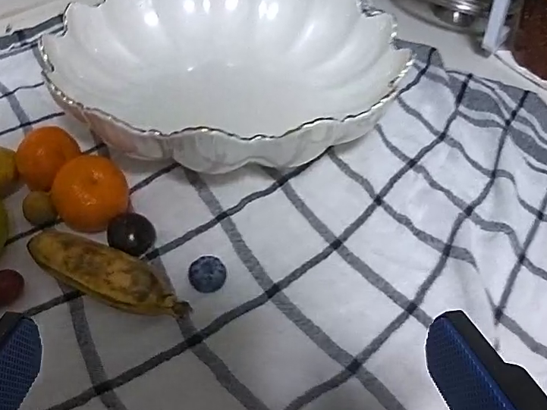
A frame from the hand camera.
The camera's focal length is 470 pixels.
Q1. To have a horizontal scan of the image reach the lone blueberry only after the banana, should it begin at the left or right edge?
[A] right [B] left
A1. B

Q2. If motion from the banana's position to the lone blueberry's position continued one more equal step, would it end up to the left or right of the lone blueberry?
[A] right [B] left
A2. A

